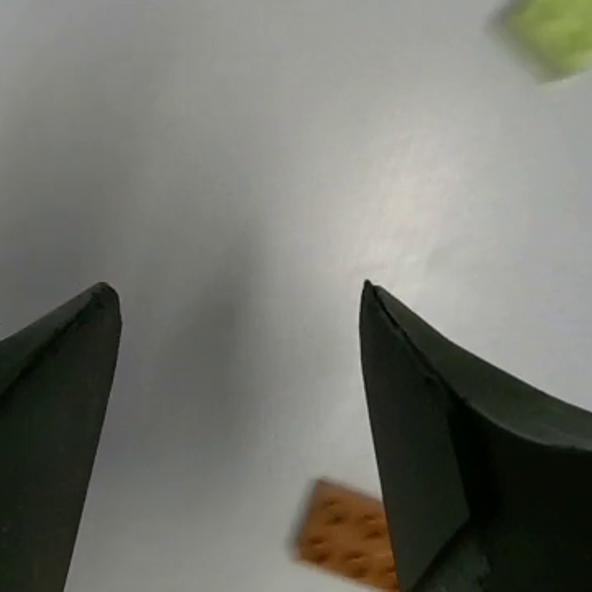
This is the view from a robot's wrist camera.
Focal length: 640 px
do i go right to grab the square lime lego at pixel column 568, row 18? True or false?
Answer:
True
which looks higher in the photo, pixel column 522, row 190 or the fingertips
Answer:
Pixel column 522, row 190
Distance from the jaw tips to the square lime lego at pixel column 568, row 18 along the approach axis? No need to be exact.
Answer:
13 cm
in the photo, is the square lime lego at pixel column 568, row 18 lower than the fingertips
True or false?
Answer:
False
